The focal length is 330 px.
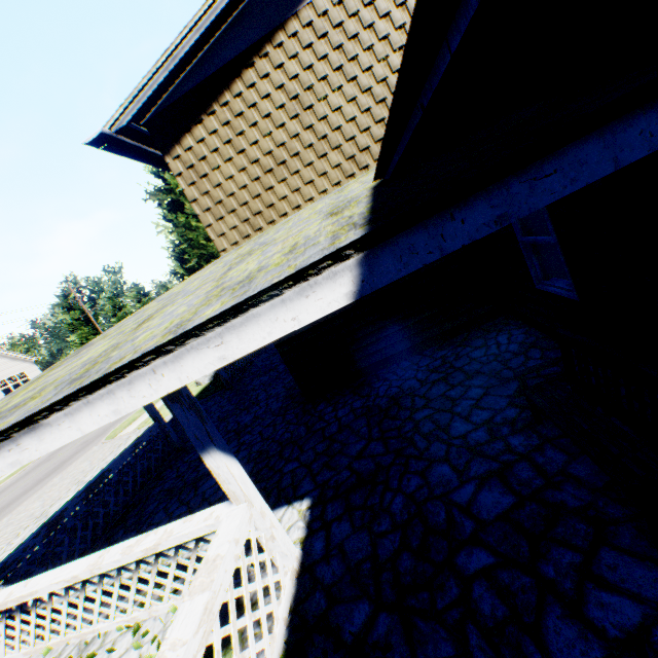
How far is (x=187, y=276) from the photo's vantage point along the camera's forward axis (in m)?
19.7

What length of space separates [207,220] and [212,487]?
5572 mm

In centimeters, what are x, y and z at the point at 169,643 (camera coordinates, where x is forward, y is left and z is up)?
(237, 115, -226)

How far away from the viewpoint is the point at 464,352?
6543 mm

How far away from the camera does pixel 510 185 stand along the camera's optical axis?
1.96 meters

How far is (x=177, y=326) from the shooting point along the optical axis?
8.59 feet

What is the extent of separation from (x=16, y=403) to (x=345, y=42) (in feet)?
24.8

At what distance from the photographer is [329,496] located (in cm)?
465

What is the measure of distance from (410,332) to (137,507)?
737cm

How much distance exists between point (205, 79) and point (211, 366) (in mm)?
6665

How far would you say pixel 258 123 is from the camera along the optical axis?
21.5 feet

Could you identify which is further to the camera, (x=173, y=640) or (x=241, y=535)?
(x=241, y=535)

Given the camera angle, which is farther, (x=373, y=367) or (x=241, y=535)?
(x=373, y=367)

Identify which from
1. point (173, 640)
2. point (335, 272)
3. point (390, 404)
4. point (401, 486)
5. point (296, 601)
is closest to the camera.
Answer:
point (335, 272)

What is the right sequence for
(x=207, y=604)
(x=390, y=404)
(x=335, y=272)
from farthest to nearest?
(x=390, y=404) → (x=207, y=604) → (x=335, y=272)

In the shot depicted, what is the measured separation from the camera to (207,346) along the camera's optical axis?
2428mm

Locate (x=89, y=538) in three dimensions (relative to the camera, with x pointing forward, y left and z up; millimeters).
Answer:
(6551, 4760, -4166)

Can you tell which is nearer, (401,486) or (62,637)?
(401,486)

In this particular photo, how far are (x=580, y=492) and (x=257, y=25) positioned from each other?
28.1ft

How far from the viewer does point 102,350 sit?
3.84 meters

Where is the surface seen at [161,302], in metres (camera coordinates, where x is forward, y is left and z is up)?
(5.13, 2.60, 0.41)

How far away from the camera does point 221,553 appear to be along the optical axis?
296cm

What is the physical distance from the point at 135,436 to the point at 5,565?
948 centimetres
